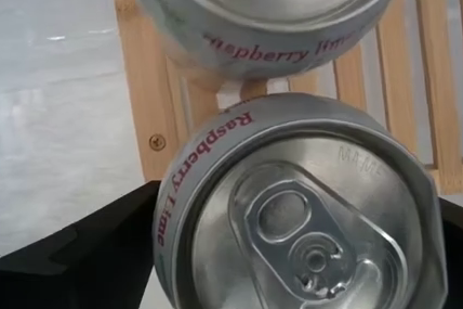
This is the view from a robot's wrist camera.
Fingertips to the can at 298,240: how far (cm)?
About 4 centimetres straight-line.

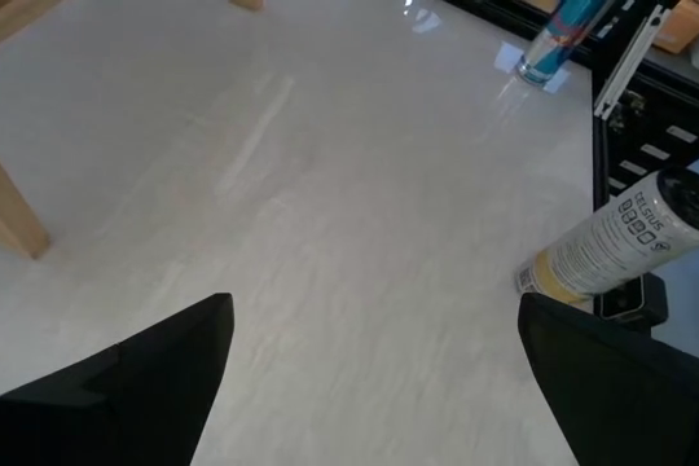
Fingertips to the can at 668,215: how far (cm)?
About 26 centimetres straight-line.

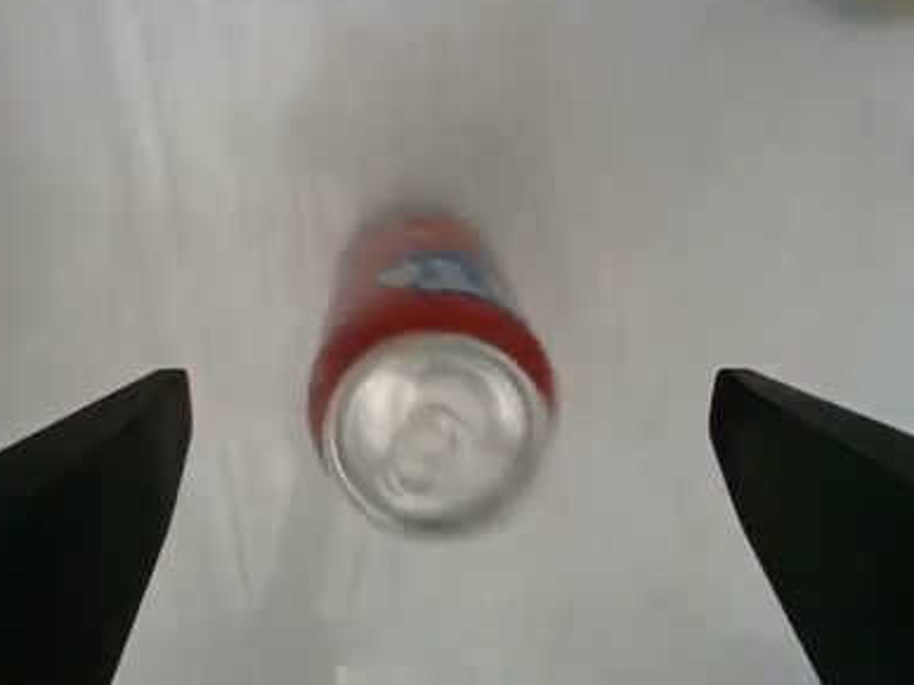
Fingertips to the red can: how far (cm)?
About 7 centimetres straight-line.

